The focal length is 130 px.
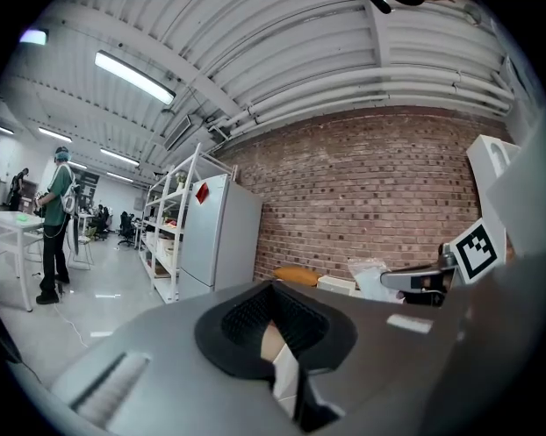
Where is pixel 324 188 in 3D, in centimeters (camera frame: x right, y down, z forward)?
(47.4, -27.6, 116.0)

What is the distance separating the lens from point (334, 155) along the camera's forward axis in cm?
115.4

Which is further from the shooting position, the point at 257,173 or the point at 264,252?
the point at 257,173

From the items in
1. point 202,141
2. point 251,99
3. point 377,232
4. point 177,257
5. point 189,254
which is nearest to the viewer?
point 377,232

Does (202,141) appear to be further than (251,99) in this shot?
Yes

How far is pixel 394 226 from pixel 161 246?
252.0 cm

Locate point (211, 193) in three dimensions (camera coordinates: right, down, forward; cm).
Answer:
(-48.3, -19.5, 98.2)

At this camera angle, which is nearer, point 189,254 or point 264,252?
point 189,254

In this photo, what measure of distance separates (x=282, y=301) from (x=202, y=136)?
257.2cm

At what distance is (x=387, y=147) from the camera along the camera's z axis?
0.90 meters

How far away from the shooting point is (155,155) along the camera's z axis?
2896 mm

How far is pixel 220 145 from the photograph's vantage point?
80.41 inches

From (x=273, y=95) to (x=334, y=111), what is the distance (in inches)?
33.70

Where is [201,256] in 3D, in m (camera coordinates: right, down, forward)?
(-0.543, 0.296, 0.913)

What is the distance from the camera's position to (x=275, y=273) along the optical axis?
1056mm

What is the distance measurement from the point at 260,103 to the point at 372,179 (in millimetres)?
1416

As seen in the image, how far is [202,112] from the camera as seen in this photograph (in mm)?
1692

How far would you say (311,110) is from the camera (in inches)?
47.04

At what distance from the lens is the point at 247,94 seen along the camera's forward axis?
4.650 ft

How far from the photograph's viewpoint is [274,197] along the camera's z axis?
4.670ft

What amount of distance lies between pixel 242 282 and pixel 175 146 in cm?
293.5

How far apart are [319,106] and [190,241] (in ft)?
6.17

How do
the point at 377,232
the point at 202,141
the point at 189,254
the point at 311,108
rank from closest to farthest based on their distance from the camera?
the point at 377,232, the point at 189,254, the point at 311,108, the point at 202,141
